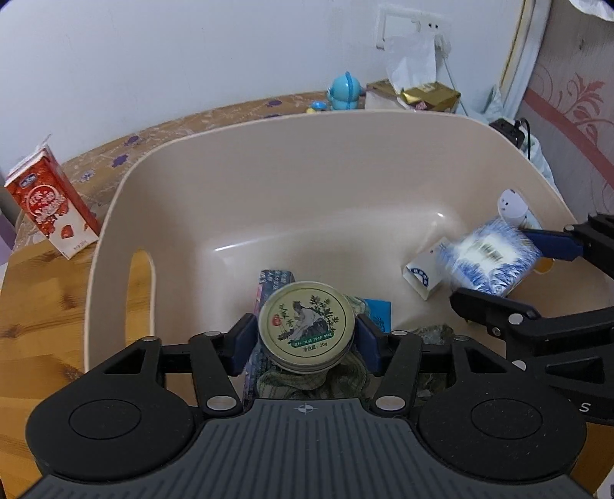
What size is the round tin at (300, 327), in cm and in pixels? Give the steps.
True size ~ 4.7 cm
Edges: (259, 331), (354, 323)
Apparent size = sqrt((354 - 259)**2 + (331 - 323)**2) = 95 px
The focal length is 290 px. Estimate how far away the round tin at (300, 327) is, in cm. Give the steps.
Depth = focal length * true size / apparent size = 290 * 4.7 / 95 = 14.3 cm
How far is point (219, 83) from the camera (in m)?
0.401
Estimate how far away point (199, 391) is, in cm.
6.5
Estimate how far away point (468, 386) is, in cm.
6.0
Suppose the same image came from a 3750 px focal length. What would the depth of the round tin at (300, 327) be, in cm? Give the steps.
Depth = focal length * true size / apparent size = 3750 * 4.7 / 95 = 185.5 cm
